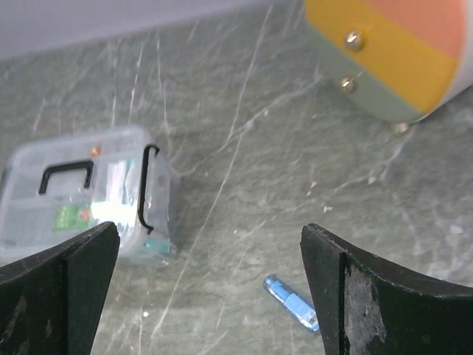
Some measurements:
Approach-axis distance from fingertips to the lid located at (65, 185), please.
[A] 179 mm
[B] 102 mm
[A]
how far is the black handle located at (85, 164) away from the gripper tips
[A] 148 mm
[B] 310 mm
[B]
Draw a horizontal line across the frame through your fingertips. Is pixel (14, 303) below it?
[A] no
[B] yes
[B]
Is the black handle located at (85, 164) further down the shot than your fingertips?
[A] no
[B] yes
[A]
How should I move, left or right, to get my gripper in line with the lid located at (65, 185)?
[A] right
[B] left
[B]
